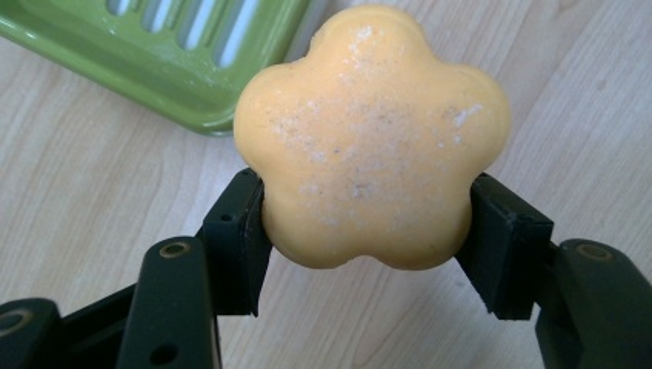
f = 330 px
Is the flower-shaped orange soap at pixel column 369, row 139 located more distant from the camera compared to point column 314, row 17?
no
Please estimate how far point column 369, row 202 lies from the flower-shaped orange soap at pixel column 369, row 139. Tell me briefly.
Best guess: 12 mm.
Tell me the depth offset from the dish at pixel column 146, row 53 to point column 297, row 285. Tell me briefly.
Roughly 21 mm farther from the camera.
Say how far the dish at pixel column 146, row 53 is from point column 148, row 43. Tell me briefly.
It's about 4 mm.
Which lies at the greater depth: point column 369, row 202 or point column 148, row 43? Tell me briefly.
Point column 148, row 43 is further away.
Let me check the distance from point column 239, row 56 to point column 209, row 76. Tell me briefly.
~15 mm
